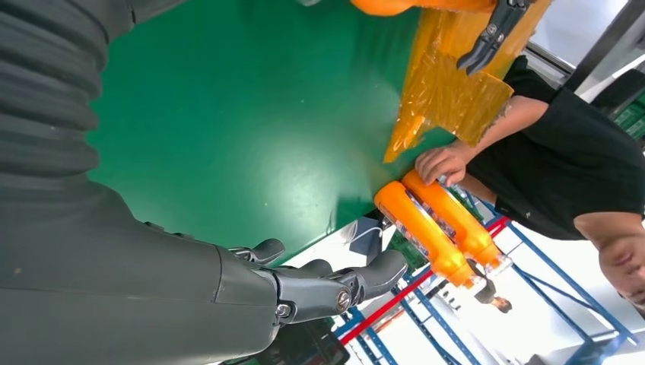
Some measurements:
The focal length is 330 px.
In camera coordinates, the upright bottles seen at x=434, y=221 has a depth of 58.3 centimetres.
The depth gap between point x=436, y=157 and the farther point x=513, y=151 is 18.4 centimetres.
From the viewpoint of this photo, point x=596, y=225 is 67.2 centimetres away.
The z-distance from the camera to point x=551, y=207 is 73.6 centimetres.
